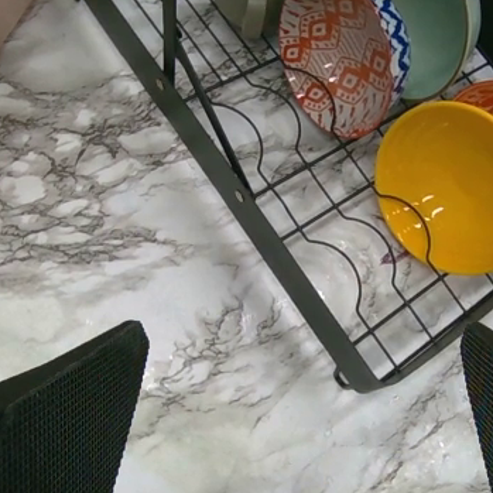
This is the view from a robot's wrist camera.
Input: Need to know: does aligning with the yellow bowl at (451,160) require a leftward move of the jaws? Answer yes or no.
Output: No
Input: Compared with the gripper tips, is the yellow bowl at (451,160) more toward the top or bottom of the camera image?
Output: Top
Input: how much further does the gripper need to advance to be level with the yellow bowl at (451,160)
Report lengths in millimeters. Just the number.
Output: 226
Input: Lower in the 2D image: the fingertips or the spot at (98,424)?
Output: The spot at (98,424)
